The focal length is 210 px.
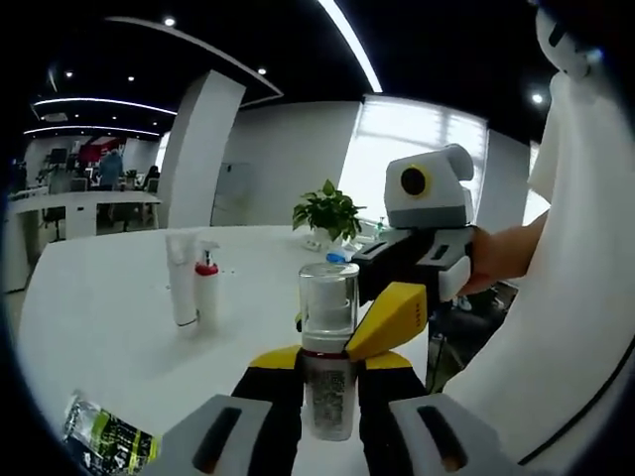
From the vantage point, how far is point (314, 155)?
258.7 centimetres

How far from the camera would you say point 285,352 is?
9.5cm

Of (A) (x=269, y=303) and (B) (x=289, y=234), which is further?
(B) (x=289, y=234)

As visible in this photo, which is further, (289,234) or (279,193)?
(279,193)

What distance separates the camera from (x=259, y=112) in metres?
2.849

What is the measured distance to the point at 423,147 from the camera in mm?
2092

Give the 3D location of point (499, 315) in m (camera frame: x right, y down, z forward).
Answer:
(1.314, 0.493, 1.138)

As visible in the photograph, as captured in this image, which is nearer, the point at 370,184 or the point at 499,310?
the point at 499,310

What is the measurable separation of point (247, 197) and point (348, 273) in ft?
10.774

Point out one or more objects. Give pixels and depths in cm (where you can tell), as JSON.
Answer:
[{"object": "small pump bottle", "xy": [205, 295], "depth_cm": 31.0}, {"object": "flat green-and-black sachet", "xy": [104, 436]}, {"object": "white tube", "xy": [181, 290], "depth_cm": 26.3}, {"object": "potted plant", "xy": [325, 215], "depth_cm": 105.8}, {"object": "white table", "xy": [109, 327]}]

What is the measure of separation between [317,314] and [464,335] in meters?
1.657

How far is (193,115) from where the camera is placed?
1724 mm

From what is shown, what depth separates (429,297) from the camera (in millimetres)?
114

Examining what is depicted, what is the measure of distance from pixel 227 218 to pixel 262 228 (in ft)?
7.053

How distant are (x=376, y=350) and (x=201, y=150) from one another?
2812mm

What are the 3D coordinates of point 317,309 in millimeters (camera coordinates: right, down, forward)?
(-4, 27, 93)

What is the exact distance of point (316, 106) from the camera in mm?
2497

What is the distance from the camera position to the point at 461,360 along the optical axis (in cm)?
122.5
